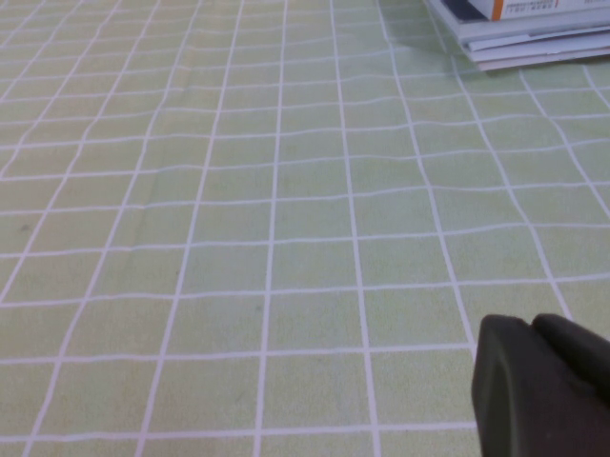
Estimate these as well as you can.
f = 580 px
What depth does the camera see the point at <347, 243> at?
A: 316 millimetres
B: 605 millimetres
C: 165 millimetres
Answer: A: 316 millimetres
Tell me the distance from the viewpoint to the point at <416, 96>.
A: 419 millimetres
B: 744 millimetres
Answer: A: 419 millimetres
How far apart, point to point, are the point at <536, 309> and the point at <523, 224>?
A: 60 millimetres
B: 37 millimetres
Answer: A: 60 millimetres
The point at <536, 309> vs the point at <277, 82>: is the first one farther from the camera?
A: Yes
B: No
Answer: B: No
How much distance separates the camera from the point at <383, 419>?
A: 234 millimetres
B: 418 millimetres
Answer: A: 234 millimetres
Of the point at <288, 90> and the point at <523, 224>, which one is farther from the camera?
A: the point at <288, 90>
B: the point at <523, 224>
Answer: A: the point at <288, 90>
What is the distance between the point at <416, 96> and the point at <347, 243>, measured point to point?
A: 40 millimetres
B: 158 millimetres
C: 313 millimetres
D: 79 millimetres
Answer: B: 158 millimetres
